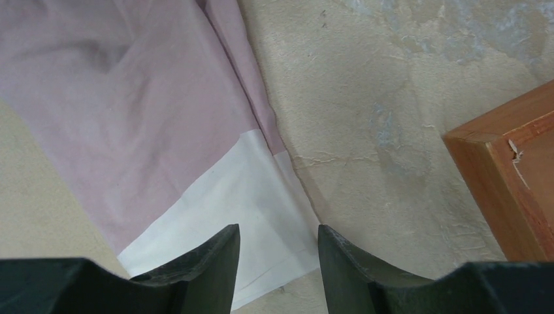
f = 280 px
- depth reading for pixel (266, 29) (cm): 16.5
- depth reading for pixel (376, 123) (cm): 16.0
- depth reading for pixel (91, 180) (cm): 20.4
- depth reading for pixel (368, 101) (cm): 15.9
- depth reading for pixel (530, 143) (cm): 14.2
- depth reading for pixel (221, 214) (cm): 18.7
